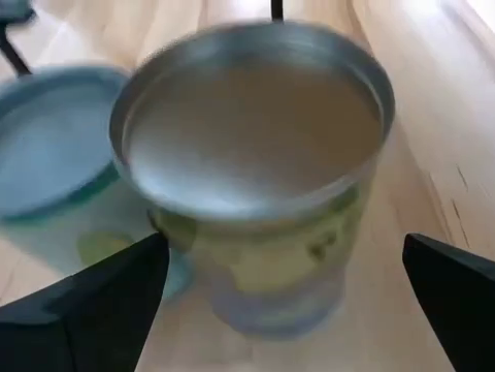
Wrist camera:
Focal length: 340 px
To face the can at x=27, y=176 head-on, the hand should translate 7.9 cm left and 2.4 cm up.
